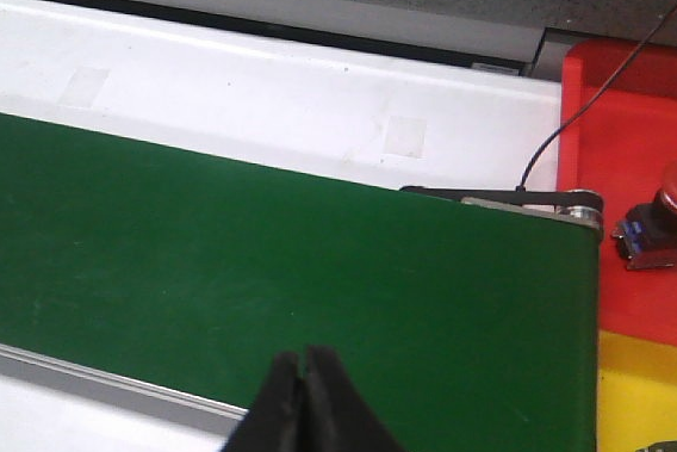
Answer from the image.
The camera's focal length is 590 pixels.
From the fingertips, the nearer of the green conveyor belt seen at (148, 261) and the yellow tray seen at (640, 407) is the green conveyor belt.
Compared with the jaws, the red cap seen at (672, 189) is off to the right.
The separation between the fingertips and the red tray seen at (616, 150) measures 419 millimetres.
To be level with the red cap seen at (672, 189), the gripper must still advance 229 millimetres.
